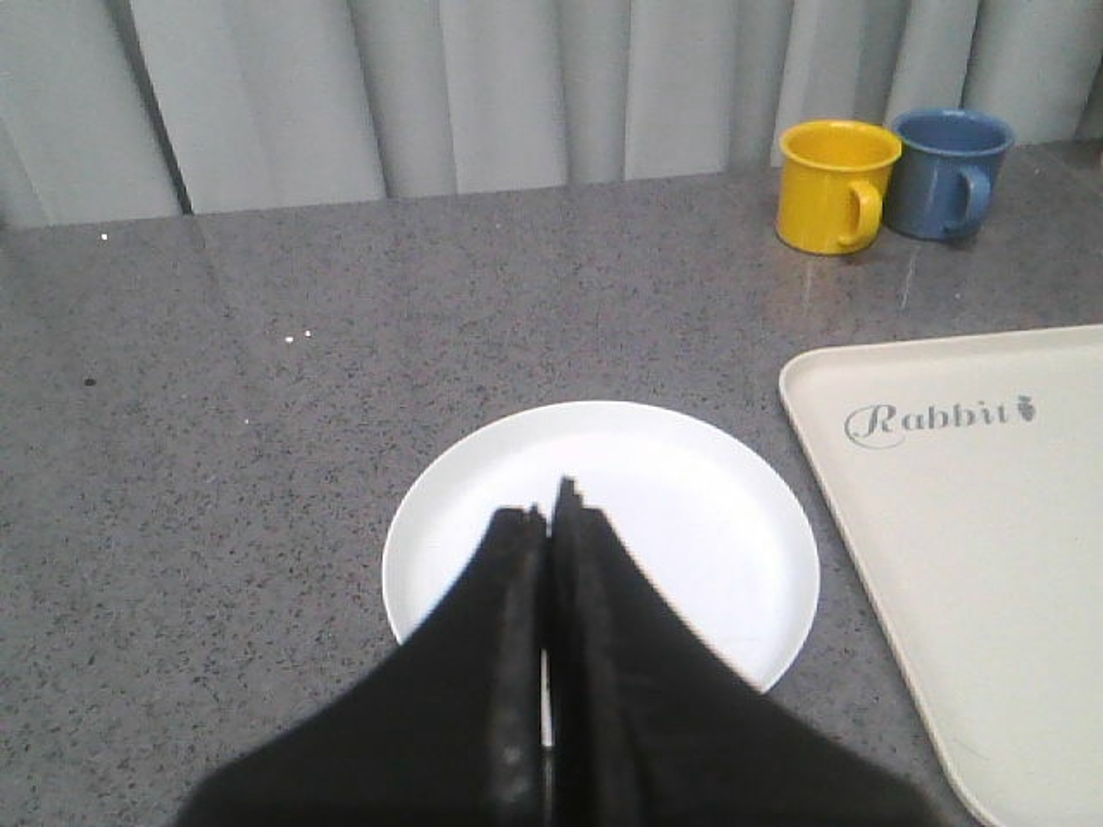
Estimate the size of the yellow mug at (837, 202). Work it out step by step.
Actual span ≈ 9.6 cm
Opposite edges: (834, 254), (842, 120)
Apparent span = √((842 − 834)² + (254 − 120)²) = 134 px
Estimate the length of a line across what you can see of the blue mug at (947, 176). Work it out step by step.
Actual span ≈ 9.2 cm
Opposite edges: (942, 240), (954, 110)
Apparent span = √((954 − 942)² + (240 − 110)²) = 131 px
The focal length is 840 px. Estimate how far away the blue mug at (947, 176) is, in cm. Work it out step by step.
Depth = focal length × actual span / apparent span = 840 × 9.2 / 131 = 59.0 cm
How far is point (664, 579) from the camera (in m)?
0.38
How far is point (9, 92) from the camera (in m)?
0.60
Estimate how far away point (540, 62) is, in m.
0.62
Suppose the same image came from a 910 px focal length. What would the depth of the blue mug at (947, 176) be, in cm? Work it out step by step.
Depth = focal length × actual span / apparent span = 910 × 9.2 / 131 = 63.9 cm
